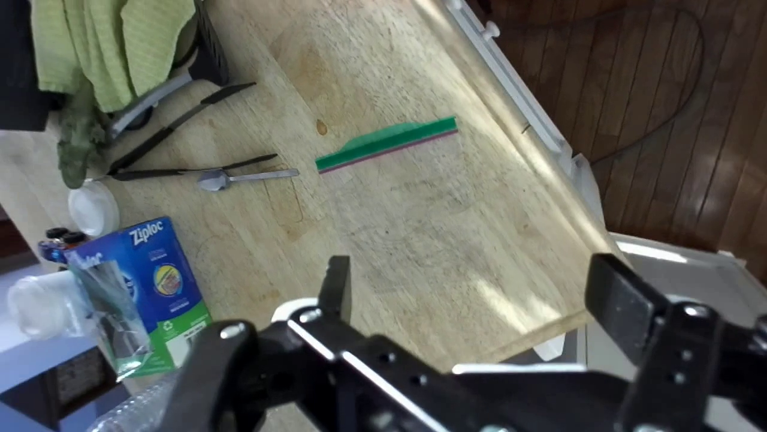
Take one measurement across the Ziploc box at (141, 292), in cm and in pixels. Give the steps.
Physical span: about 19.2 cm
Edge pixels: (116, 231), (174, 368)
Apparent span = sqrt((174 - 116)^2 + (368 - 231)^2) = 149 px
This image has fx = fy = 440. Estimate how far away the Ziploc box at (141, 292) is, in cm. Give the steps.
Depth = focal length * physical span / apparent span = 440 * 19.2 / 149 = 56.7 cm
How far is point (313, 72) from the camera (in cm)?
47.8
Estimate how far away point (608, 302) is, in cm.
14.4
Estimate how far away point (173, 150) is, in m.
0.59
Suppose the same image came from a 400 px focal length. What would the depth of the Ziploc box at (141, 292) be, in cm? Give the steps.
Depth = focal length * physical span / apparent span = 400 * 19.2 / 149 = 51.5 cm
